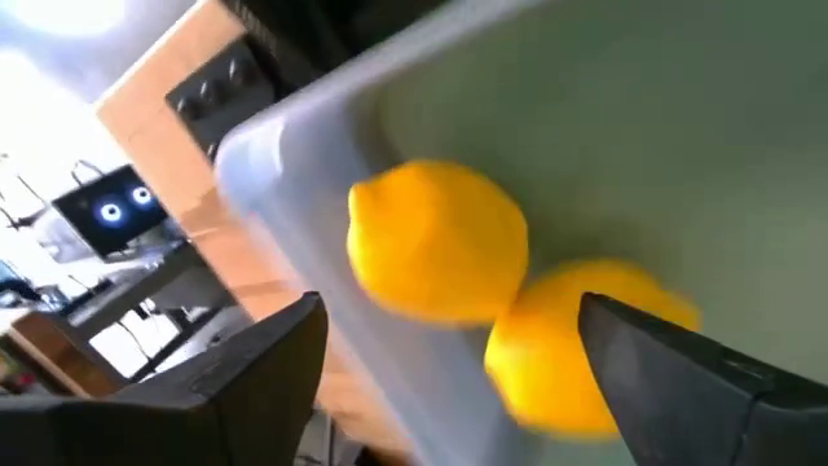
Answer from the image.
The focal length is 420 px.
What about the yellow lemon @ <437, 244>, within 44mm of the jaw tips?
Yes.
